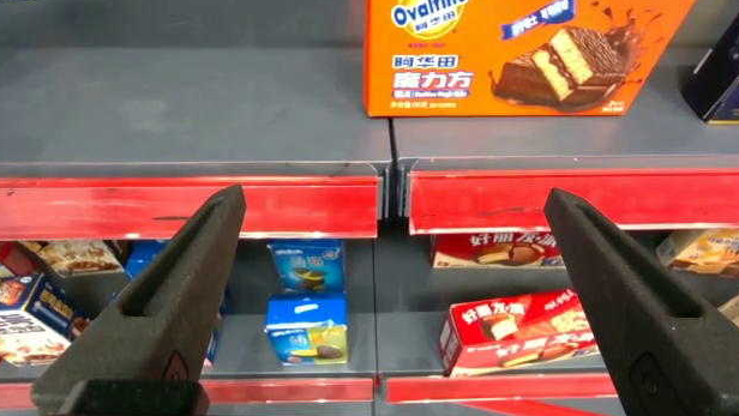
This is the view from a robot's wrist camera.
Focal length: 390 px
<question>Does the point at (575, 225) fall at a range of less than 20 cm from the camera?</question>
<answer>Yes</answer>
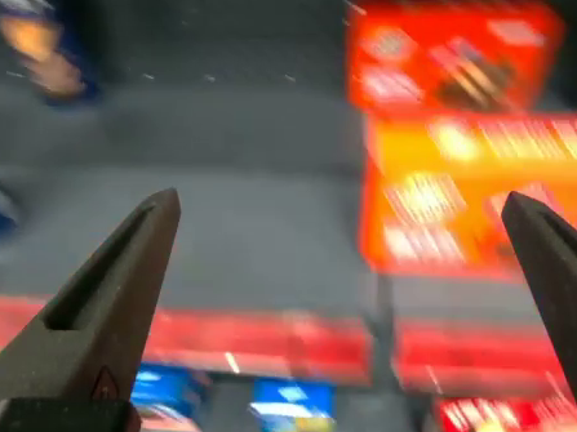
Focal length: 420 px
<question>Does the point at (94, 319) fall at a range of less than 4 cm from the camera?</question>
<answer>No</answer>
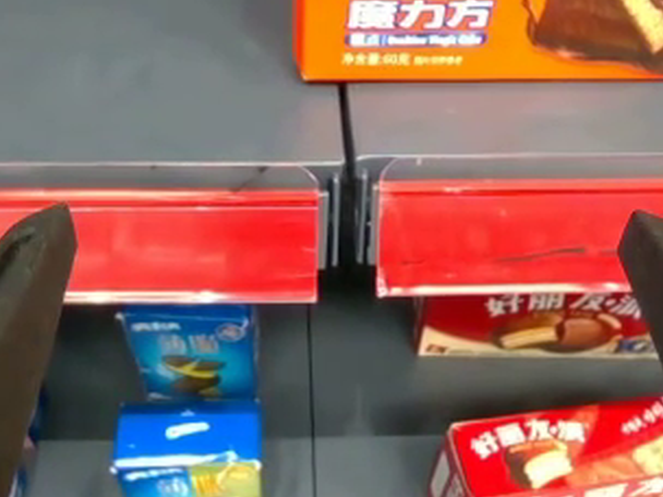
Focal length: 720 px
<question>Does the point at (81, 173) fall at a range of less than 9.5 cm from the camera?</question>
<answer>No</answer>
